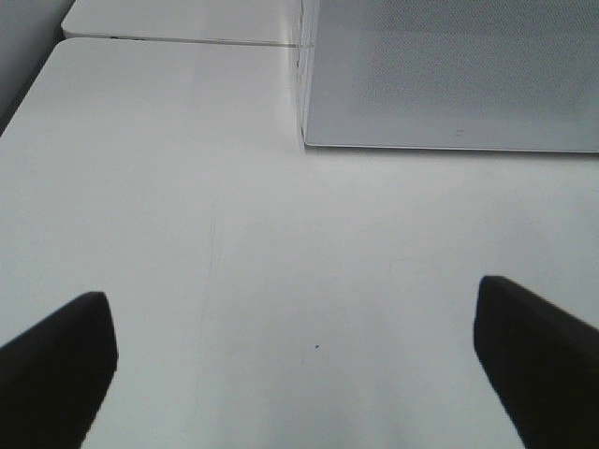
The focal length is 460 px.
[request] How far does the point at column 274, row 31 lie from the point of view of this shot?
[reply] That's 72.7 centimetres.
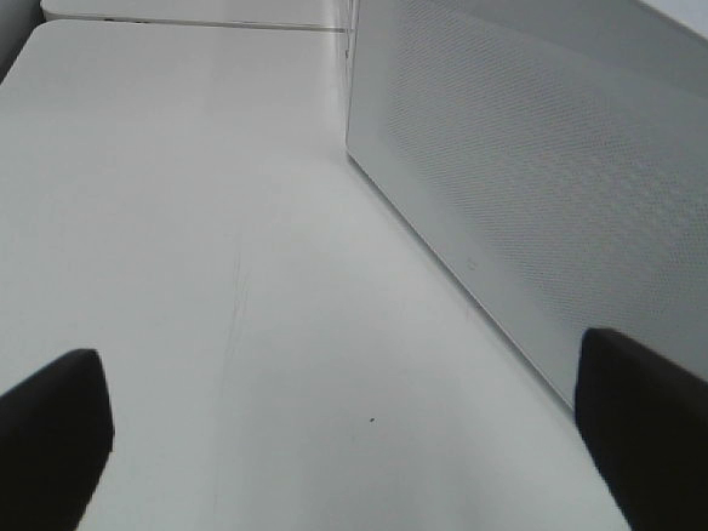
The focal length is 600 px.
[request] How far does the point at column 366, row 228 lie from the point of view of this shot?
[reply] That's 49.1 centimetres.
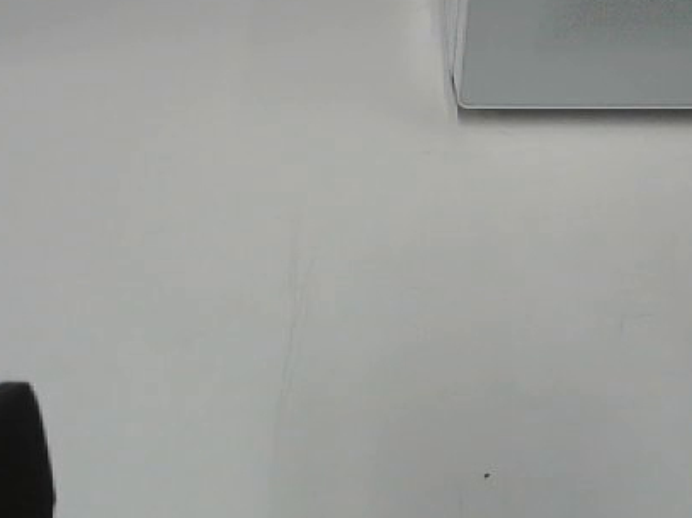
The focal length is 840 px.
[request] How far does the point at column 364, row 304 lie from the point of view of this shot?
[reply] That's 44.2 centimetres.
